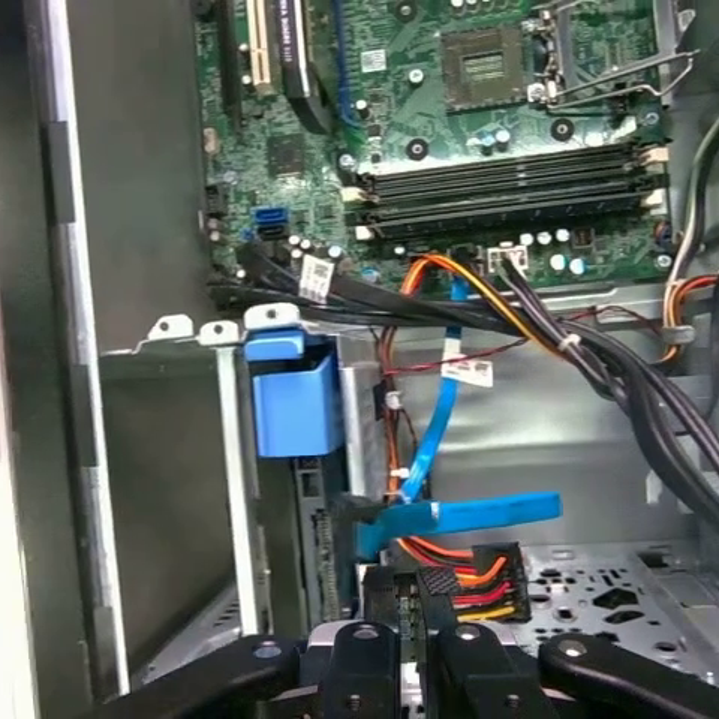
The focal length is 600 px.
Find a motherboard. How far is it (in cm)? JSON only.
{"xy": [382, 134], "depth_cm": 32.0}
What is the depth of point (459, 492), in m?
0.335
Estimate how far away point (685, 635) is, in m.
0.230
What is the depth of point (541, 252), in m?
0.305
